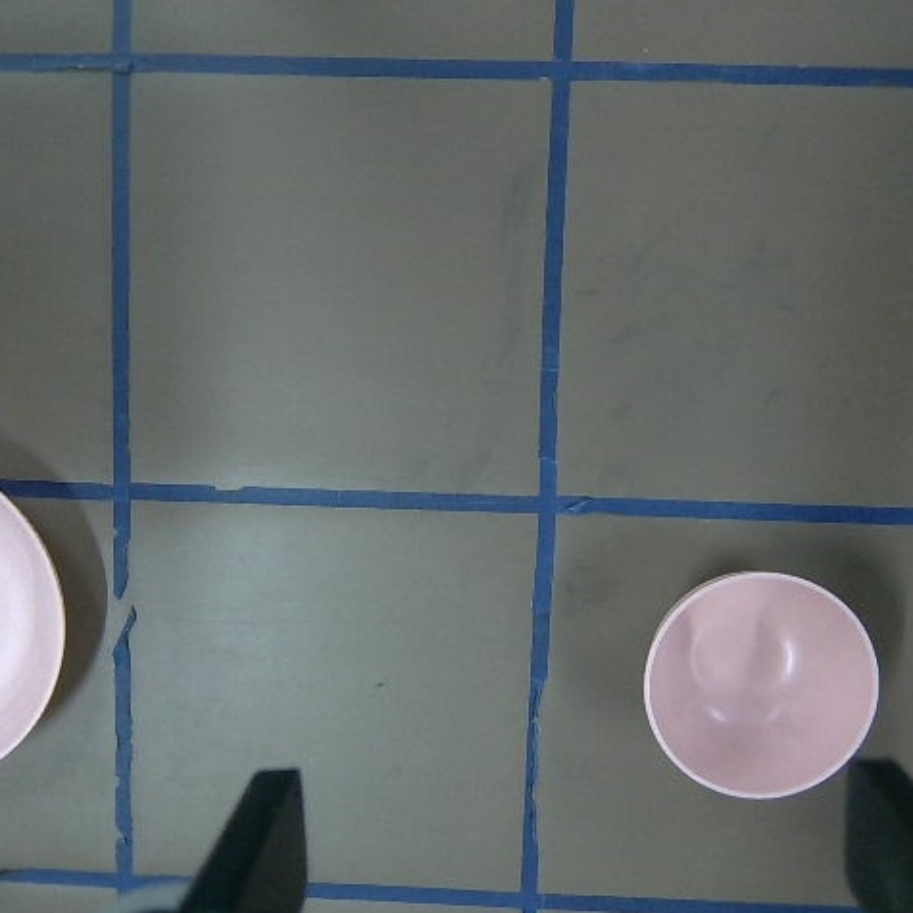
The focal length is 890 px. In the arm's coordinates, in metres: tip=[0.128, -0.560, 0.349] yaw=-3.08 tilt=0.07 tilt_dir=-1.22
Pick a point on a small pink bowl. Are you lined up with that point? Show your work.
Small pink bowl: pixel (762, 673)
Going straight down, the gripper lands at: (544, 543)
Offset right in the image ≈ 0.122 m
Offset up in the image ≈ -0.078 m
Image right, in the arm's axes = (cos(yaw), sin(yaw)) = (cos(-3.08), sin(-3.08)) = (-0.998, -0.062)
Image up, in the arm's axes = (-sin(yaw), cos(yaw)) = (0.062, -0.998)
Move = offset right × image right + offset up × image up = 0.122 × (-0.998, -0.062) + (-0.078) × (0.062, -0.998) = (-0.127, 0.070) m
Goal = tip + move = (0.128, -0.560) + (-0.127, 0.070) = (0.001, -0.490) m
Length of the move = √((-0.127)² + 0.070²) = 0.145 m
Lined up (within 0.02 m)? 0.145 ≥ 0.02, so no
